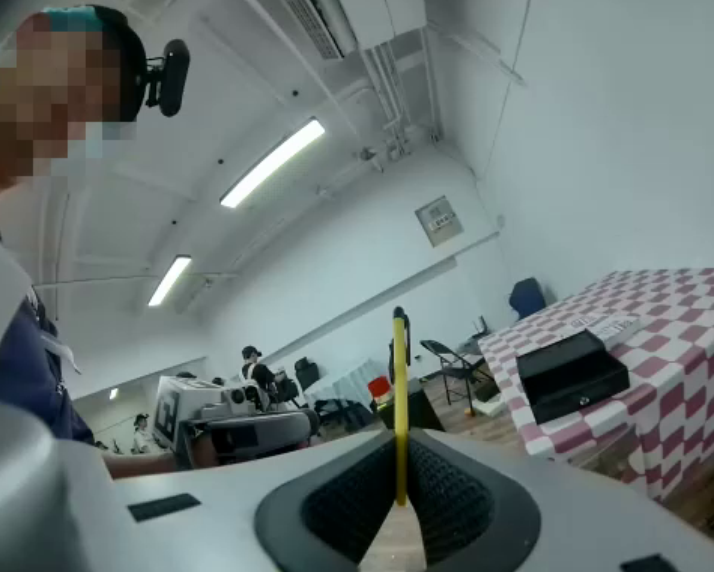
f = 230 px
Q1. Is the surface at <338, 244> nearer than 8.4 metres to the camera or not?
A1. Yes

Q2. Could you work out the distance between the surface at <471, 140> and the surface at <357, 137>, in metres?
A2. I get 1.35 metres.

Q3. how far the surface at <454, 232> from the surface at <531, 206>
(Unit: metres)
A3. Best guess: 1.23 metres.

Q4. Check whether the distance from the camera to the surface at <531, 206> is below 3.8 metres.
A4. Yes

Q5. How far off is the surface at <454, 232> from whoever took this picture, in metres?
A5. The depth is 2.82 metres.

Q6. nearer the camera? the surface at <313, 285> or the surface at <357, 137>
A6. Pretty sure it's the surface at <357, 137>.

